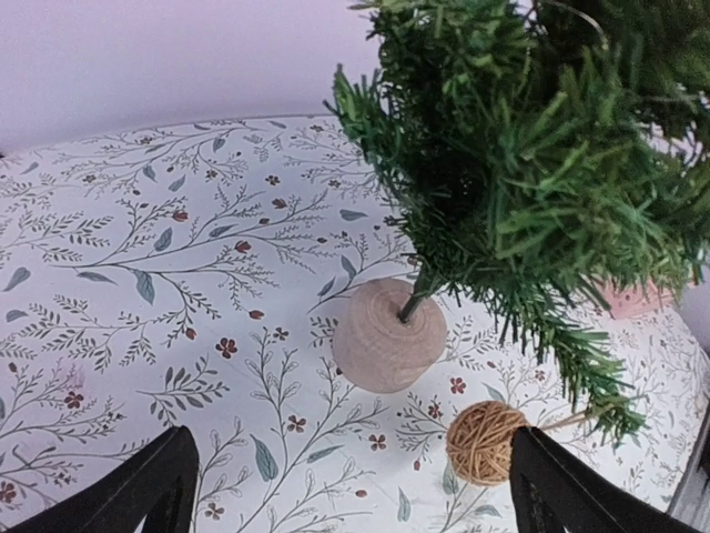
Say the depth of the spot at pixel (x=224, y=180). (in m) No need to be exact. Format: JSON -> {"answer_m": 0.40}
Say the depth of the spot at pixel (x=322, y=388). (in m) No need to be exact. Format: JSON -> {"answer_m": 0.28}
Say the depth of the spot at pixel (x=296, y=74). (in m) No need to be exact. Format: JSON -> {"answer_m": 0.50}
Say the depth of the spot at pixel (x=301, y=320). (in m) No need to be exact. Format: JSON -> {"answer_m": 0.31}
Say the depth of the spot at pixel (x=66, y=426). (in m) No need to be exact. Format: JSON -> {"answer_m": 0.20}
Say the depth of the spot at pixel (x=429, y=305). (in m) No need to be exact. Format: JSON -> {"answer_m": 0.30}
